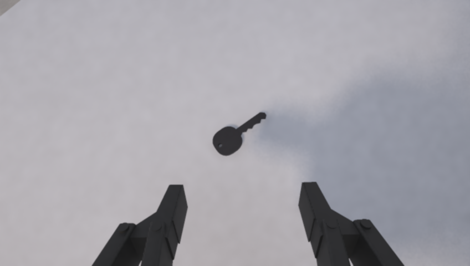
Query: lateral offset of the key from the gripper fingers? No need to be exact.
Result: Left: 6 millimeters
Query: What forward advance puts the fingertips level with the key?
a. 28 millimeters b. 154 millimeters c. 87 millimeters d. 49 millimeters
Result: c. 87 millimeters
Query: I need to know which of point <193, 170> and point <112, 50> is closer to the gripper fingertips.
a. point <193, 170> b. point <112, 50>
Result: a. point <193, 170>
